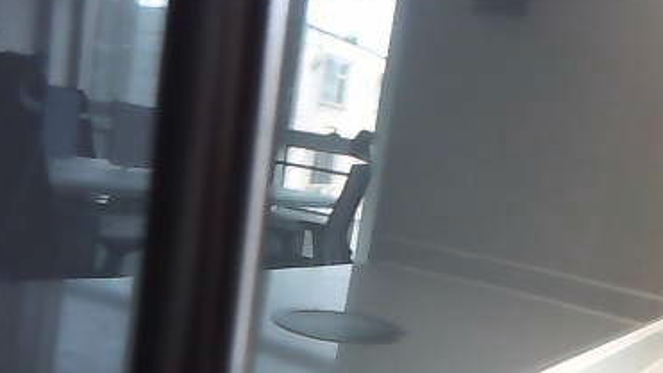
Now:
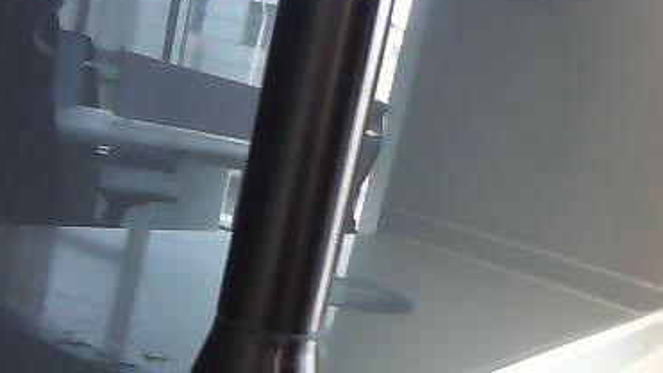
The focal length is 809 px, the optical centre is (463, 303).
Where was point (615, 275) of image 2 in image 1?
[607, 289]
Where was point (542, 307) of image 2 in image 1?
[531, 328]
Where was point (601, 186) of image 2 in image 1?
[583, 201]
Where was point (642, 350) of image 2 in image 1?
[643, 362]
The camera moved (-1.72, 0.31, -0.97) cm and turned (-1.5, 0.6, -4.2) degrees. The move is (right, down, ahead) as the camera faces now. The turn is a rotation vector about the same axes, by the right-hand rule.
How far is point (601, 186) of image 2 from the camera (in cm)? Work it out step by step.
In image 1: (583, 201)
Lens distortion: small
Without the rotation = (583, 201) rotated by (1.5, -0.6, 4.2) degrees = (583, 188)
Shift in x = 583 - 601 = -18 px
Pixels from centre = 583 - 463 = 120 px
Depth = (focal length · move right - pixels from centre · move ahead) / shift = (809 · (-1.72) - 120 · (-0.97)) / (-18) = (-1391.48 - (-116.4)) / (-18) = -1275.08 / (-18) = 70.8 cm
